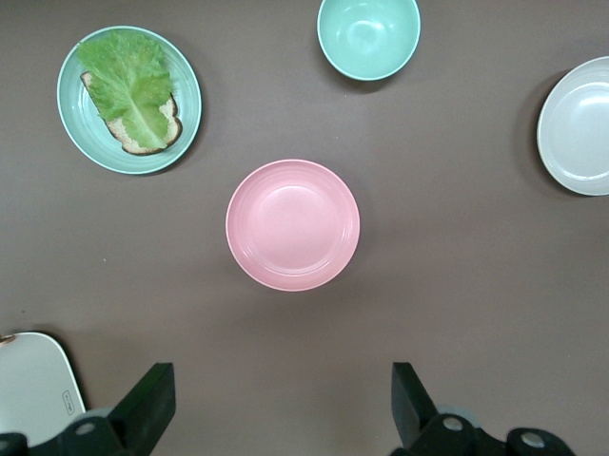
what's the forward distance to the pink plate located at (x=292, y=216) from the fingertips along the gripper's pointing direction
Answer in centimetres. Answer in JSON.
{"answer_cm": 40.5}
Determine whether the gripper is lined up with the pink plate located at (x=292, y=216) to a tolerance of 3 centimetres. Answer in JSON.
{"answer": false}
